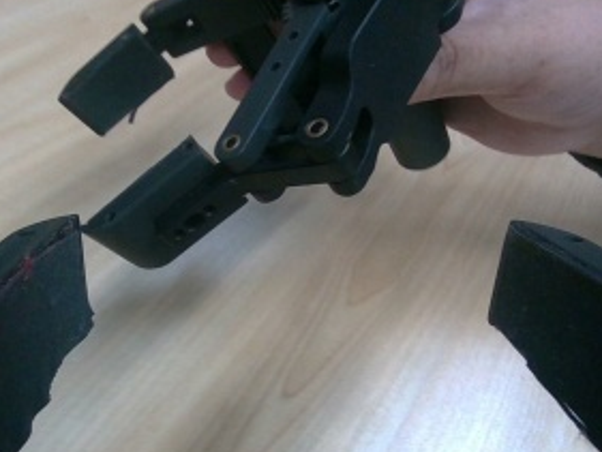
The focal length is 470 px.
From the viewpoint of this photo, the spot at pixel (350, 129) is 11.1 cm away.
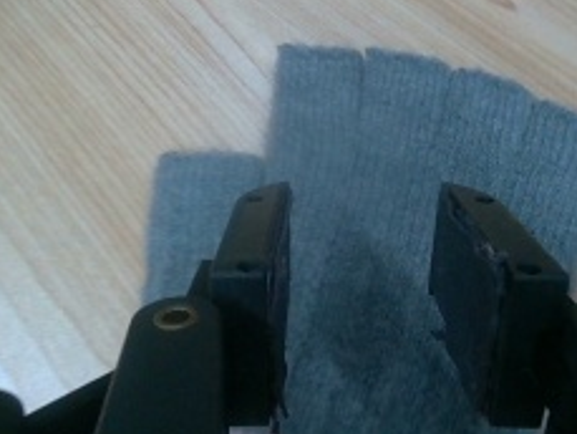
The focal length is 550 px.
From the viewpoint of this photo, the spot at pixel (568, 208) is 13.1 cm away.
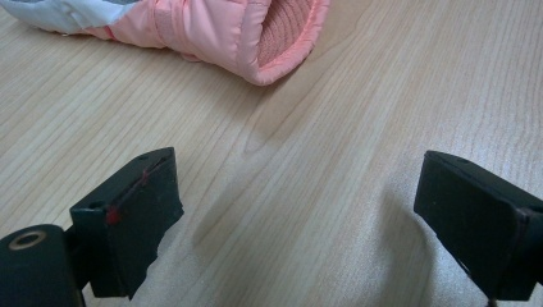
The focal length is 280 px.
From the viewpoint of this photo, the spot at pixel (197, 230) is 10.7 cm away.
